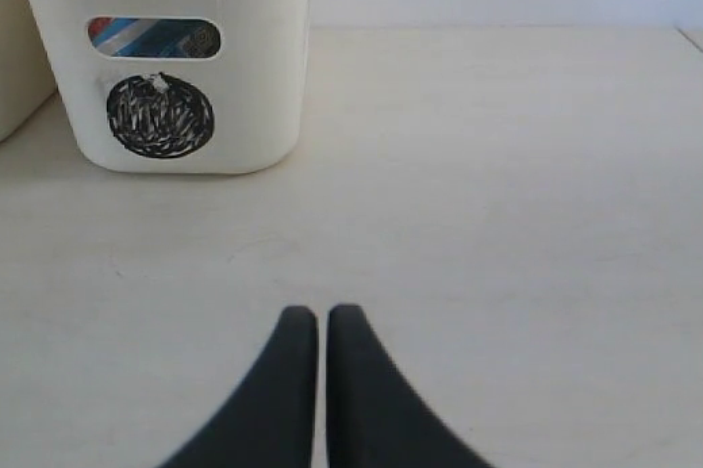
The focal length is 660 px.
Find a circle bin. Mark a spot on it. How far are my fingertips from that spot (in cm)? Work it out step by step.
Where the fingertips would meet: pixel (329, 349), depth ≈ 12.0 cm
Circle bin: pixel (221, 114), depth ≈ 42.5 cm
Forward = object depth - fingertip depth = 42.5 - 12.0 = 30.5 cm
Right of the fingertips ≈ -7.1 cm
Down from the fingertips ≈ -6.9 cm
Distance = √(forward² + right² + down²) = √(30.5² + (-7.1)² + (-6.9)²) = 32.1 cm
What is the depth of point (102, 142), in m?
0.445
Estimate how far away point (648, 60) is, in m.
0.612
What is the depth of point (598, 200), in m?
0.439
